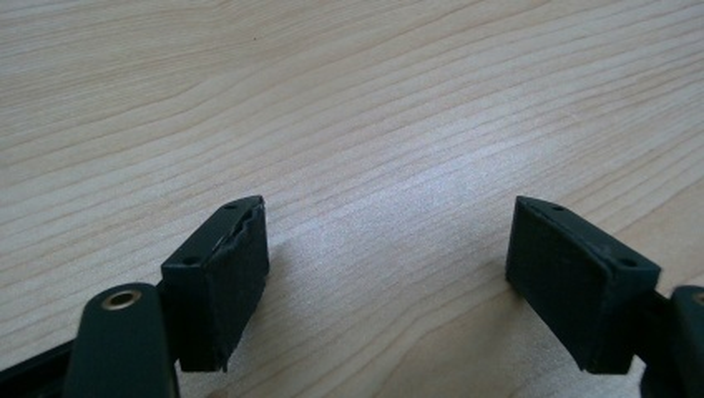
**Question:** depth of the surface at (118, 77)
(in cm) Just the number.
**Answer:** 14.6

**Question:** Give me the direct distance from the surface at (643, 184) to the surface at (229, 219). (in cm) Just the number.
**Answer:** 13.1

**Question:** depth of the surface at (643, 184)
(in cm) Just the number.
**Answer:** 11.9

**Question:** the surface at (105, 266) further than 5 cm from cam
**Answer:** yes

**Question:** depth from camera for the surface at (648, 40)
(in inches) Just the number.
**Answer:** 6.1

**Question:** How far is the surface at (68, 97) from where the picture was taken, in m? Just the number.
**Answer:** 0.141

